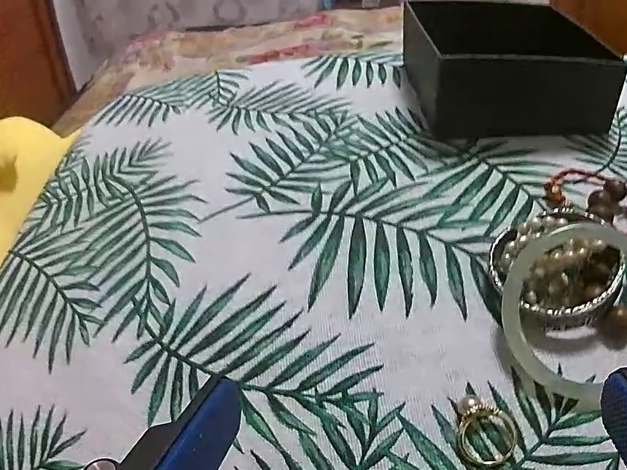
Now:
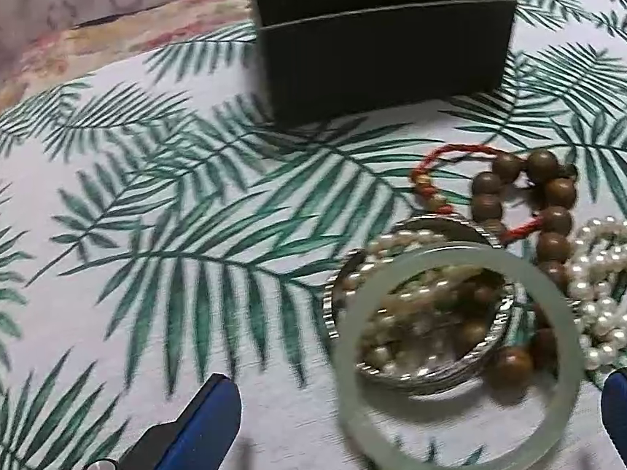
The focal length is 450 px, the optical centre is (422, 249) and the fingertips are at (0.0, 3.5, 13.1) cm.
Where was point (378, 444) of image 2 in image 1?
[527, 355]
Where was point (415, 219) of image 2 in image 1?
[556, 211]
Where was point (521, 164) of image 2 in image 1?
[626, 189]
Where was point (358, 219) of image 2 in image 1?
[504, 212]
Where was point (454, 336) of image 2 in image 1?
[579, 294]
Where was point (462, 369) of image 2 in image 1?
[588, 310]
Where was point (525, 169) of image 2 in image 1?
out of view
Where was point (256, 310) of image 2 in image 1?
[428, 263]
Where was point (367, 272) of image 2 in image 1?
[523, 241]
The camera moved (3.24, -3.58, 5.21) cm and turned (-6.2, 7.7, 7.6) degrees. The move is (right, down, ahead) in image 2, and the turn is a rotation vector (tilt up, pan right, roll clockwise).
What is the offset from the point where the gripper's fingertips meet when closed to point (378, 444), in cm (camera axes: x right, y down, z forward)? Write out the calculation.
Match in image 1: (527, 355)
Lens distortion: significant, but it mostly cancels in the depth
Without the rotation = (527, 355) rotated by (6.2, -7.7, -7.6) degrees = (473, 293)
Shift in y = 293 − 444 = -151 px
Pixels from centre = 293 − 249 = 44 px
Depth = (focal length × move down − pixels from centre × move ahead) / shift = (450 × (-3.58) − 44 × 5.21) / (-151) = (-1611 − 229.24) / (-151) = -1840.24 / (-151) = 12.2 cm
Right of the camera ≈ -1.3 cm
Down from the camera ≈ 5.7 cm
Offset = (right, down, depth) − fingertips = (-1.3, 5.7, 12.2) − (0.0, 3.5, 13.1) = (-1.3, 2.2, -0.9) cm
Between the fingers? no
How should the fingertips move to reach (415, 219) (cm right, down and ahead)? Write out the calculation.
Match in image 1: (556, 211)
Lens distortion: too large to triangulate
Estimated depth ≈ 15.2 cm
Right of the camera = (x − centre x) × depth / focal length = (415 − 422) × 15.2 / 450 = -0.2 cm
Down from the camera = (y − centre y) × depth / focal length = (219 − 249) × 15.2 / 450 = -1.0 cm
Offset = (right, down, depth) − fingertips = (-0.2, -1.0, 15.2) − (0.0, 3.5, 13.1) = (-0.2, -4.5, 2.1) cm
Between the fingers? no
